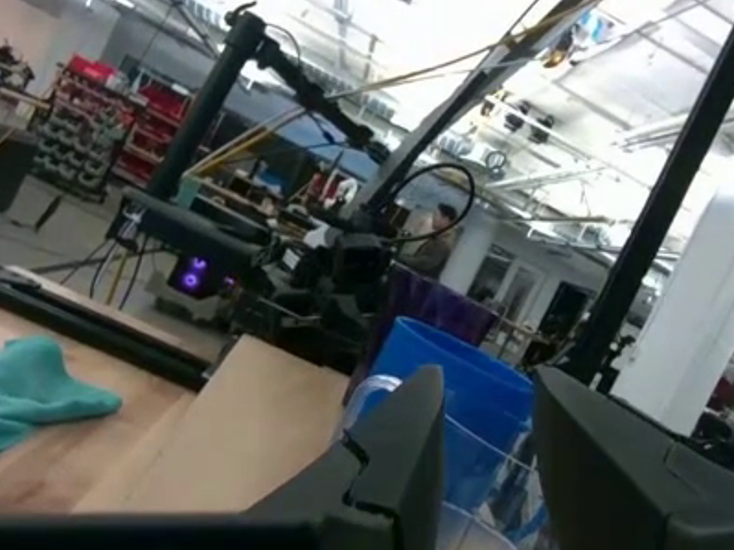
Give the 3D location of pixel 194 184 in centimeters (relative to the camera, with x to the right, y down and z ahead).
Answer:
(-37.8, -19.9, 137.6)

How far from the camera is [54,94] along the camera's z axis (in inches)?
220.64

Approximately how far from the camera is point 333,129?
1478mm

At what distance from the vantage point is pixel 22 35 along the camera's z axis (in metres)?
5.474

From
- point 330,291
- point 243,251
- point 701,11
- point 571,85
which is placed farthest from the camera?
point 571,85

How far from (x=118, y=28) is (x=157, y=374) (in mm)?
5720

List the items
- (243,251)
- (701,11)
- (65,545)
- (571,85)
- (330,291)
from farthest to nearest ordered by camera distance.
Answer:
(571,85), (701,11), (243,251), (330,291), (65,545)

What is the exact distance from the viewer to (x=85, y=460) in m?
0.544

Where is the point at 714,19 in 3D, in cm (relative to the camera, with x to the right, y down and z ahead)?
(233.4, -172.3, 376.6)

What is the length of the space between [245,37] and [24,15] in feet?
17.202

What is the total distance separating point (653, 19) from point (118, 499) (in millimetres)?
4574

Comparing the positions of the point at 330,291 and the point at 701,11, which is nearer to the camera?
the point at 330,291

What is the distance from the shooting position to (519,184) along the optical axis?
5798mm

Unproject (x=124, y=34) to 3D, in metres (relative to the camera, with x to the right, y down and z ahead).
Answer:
(-2.159, -2.166, 5.655)

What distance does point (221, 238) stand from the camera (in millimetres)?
1202

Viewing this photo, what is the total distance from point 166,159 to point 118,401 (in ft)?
2.563

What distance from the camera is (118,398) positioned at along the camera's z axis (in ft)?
2.159

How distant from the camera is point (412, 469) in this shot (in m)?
0.067

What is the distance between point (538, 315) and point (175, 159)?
4755 millimetres

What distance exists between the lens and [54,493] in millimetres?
482

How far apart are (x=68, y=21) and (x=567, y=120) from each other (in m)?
4.641

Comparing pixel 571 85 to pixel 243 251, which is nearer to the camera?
pixel 243 251

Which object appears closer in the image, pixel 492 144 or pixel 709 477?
pixel 709 477
